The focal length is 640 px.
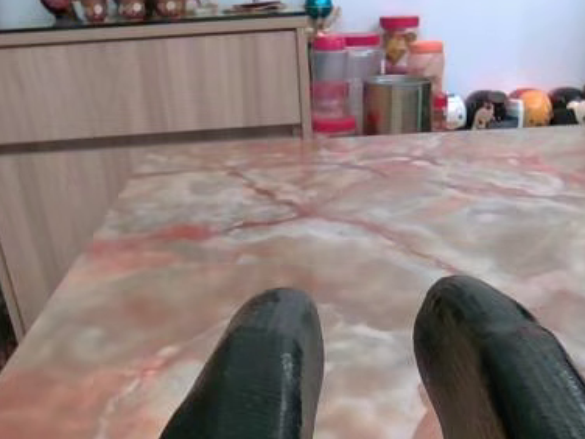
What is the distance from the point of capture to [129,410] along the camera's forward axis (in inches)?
12.68

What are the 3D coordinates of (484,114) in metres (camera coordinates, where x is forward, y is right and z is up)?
(1.388, 0.424, 0.230)

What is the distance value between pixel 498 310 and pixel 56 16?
1.41m

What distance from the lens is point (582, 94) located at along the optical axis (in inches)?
57.12

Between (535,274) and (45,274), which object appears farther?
(45,274)

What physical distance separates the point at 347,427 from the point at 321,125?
906 mm

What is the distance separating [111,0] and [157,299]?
73.5 cm

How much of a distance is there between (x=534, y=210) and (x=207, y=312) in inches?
12.95

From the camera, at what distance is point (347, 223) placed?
1.872 feet

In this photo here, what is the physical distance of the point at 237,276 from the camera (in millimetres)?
474

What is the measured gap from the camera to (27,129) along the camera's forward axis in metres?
0.99

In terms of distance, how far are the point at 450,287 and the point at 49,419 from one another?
28.3 cm

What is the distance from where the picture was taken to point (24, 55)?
0.96 meters

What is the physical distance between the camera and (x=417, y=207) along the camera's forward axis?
60.3 centimetres

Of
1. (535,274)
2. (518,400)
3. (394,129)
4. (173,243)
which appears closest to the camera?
(518,400)

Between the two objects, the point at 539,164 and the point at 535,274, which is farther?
the point at 539,164

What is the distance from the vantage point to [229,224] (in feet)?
1.92

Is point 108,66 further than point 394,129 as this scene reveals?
No

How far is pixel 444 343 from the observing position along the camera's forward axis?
91 millimetres

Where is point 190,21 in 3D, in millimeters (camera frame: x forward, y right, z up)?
(963, -151, 293)

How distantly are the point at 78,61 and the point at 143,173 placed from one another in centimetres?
29.0

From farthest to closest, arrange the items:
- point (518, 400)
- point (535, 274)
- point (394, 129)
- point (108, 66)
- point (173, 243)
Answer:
point (394, 129), point (108, 66), point (173, 243), point (535, 274), point (518, 400)

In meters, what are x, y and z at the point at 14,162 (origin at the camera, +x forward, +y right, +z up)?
(1.012, -0.436, 0.087)
